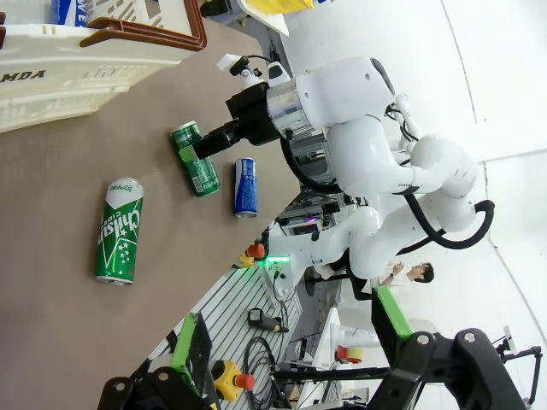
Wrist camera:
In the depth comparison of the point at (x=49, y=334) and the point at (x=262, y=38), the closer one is the point at (x=49, y=334).
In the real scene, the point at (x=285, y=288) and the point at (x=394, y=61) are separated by 375.0 cm, point to point.
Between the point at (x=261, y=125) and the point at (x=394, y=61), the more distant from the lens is the point at (x=394, y=61).
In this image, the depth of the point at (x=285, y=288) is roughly 107.2 cm.
